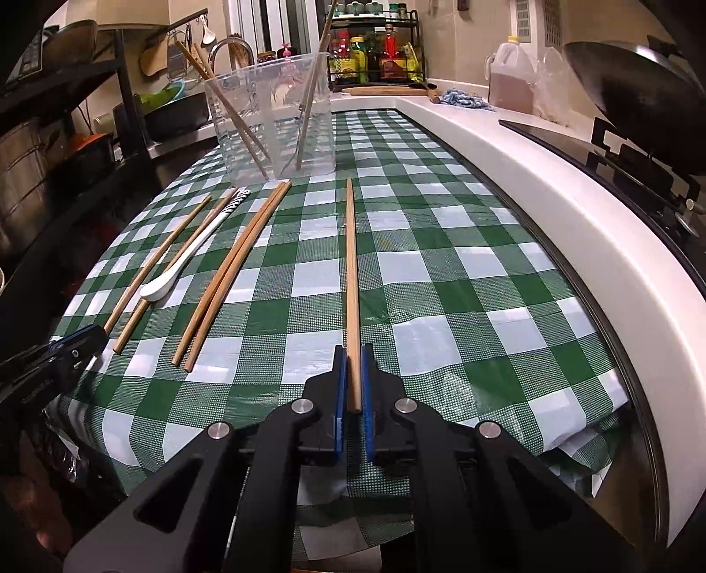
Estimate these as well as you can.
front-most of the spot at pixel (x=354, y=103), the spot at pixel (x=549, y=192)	the spot at pixel (x=549, y=192)
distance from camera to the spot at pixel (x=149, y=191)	71 cm
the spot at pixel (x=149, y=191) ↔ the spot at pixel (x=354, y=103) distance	74 cm
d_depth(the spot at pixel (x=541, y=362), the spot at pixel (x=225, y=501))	7 cm
